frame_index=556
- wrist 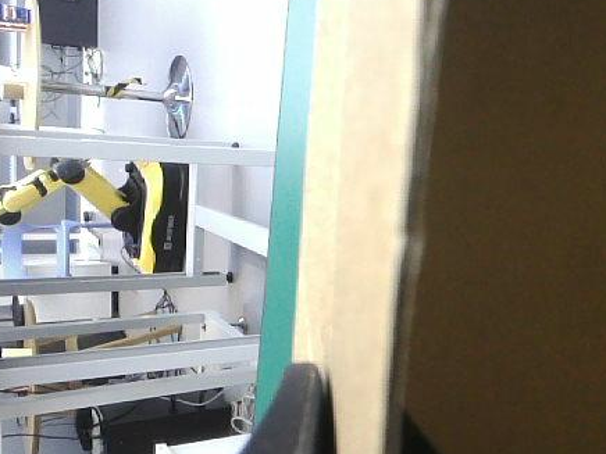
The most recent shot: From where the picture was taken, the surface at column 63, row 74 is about 2.36 m away.
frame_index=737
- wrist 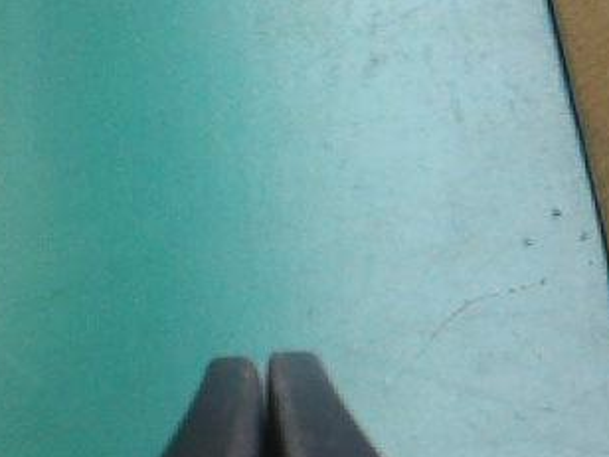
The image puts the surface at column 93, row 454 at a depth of 0.28 m.
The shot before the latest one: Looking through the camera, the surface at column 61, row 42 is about 2.40 m away.
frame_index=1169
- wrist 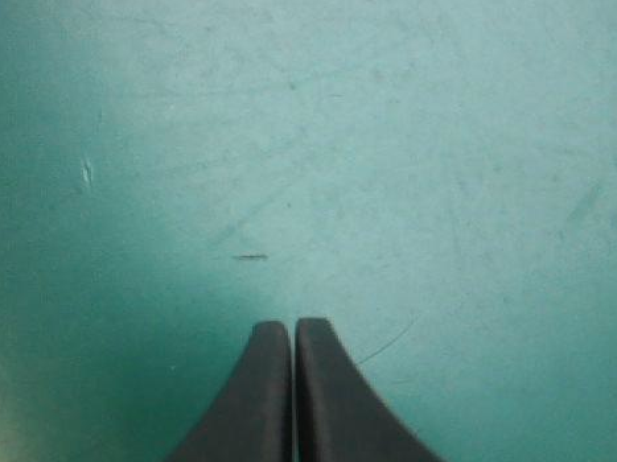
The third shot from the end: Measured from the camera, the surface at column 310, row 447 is 0.09 m away.
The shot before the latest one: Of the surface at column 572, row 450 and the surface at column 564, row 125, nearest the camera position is the surface at column 572, row 450.
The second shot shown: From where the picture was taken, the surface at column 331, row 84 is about 0.33 m away.
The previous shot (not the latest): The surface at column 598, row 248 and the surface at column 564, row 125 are 0.04 m apart.
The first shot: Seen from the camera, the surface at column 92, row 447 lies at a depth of 1.62 m.
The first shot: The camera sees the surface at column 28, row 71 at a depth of 1.79 m.
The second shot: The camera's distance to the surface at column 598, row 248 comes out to 0.30 m.
